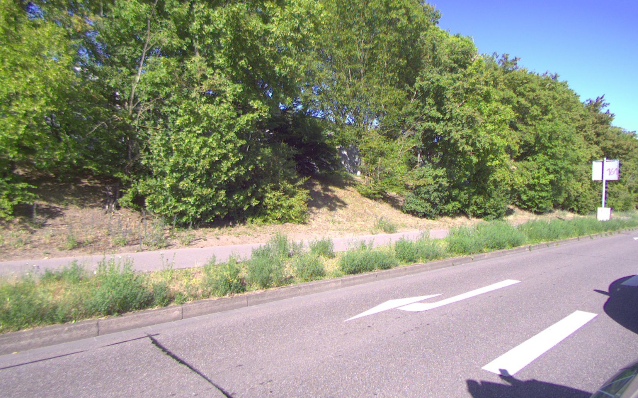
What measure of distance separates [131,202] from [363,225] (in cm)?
803

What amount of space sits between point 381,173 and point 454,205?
4.38 metres

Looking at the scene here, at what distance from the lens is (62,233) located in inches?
328

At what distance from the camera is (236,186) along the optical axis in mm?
11823

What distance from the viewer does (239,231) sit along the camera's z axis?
10.8 meters

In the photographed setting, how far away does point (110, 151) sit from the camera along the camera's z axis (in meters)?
10.1

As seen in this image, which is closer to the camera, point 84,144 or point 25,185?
point 25,185

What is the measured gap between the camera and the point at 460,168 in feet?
61.1

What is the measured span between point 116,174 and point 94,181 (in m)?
2.41

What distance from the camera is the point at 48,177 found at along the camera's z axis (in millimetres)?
10496

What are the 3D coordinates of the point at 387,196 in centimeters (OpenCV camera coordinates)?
(343, -10, 1942)

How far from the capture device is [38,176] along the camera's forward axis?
10376 mm

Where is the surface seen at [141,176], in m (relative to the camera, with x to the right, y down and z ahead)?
(-4.95, -0.62, 10.49)

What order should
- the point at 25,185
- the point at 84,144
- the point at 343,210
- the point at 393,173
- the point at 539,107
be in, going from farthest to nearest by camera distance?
the point at 539,107 → the point at 393,173 → the point at 343,210 → the point at 84,144 → the point at 25,185

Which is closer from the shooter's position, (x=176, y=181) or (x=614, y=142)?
(x=176, y=181)

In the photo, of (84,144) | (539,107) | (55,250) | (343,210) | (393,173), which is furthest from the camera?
(539,107)

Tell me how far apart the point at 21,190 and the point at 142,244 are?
2973mm

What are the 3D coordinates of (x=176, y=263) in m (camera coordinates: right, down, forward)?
(-2.72, 1.19, 7.18)

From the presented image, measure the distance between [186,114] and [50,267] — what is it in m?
4.76

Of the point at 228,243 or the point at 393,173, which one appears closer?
the point at 228,243

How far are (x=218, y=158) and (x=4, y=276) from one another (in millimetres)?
5977

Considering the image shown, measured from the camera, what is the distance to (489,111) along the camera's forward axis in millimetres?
18356

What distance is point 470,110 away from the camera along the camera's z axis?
55.7 ft
